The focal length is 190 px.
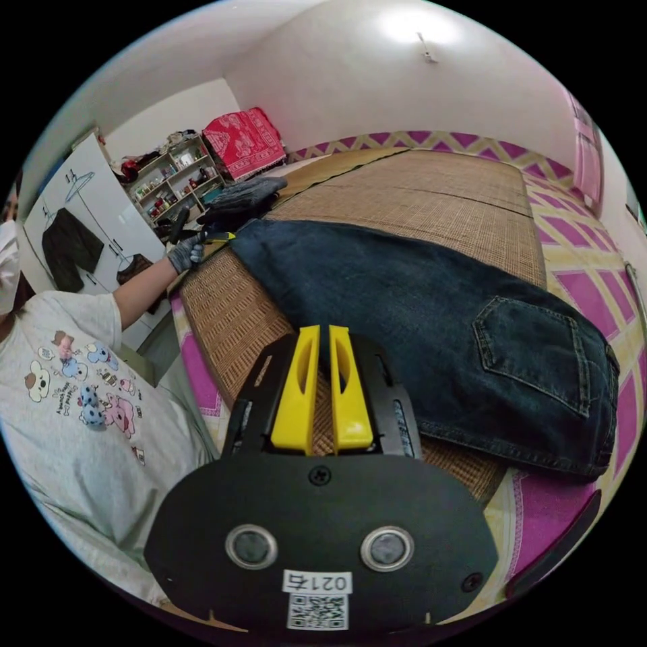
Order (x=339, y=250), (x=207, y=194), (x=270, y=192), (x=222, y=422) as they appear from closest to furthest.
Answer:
(x=222, y=422) → (x=339, y=250) → (x=270, y=192) → (x=207, y=194)

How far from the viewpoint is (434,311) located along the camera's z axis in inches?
9.69

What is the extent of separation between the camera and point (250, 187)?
2.423 ft

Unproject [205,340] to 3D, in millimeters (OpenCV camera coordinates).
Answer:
(-279, 26, 385)

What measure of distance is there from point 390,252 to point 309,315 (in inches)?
7.81

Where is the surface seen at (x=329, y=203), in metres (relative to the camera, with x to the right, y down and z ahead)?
(0.009, -0.470, 0.631)

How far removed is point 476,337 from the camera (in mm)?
206

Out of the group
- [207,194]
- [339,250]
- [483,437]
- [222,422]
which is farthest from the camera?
[207,194]

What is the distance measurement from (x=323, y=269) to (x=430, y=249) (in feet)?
0.70

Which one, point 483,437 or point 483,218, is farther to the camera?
point 483,218

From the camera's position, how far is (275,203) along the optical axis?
833mm

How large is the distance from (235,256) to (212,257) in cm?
16.7

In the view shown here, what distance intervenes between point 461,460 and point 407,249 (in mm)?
348

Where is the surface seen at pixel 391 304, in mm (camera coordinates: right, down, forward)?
(95, -35, 270)

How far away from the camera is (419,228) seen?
1.308 ft

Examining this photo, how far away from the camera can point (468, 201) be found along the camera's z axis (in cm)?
43.1

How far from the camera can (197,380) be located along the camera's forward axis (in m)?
0.34

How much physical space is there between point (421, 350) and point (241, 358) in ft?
0.95

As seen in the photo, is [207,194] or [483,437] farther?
[207,194]

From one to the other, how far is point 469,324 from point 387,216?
1.312ft

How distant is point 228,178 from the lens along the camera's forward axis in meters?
2.20

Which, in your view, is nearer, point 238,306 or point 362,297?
point 362,297

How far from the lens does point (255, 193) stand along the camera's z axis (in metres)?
0.68
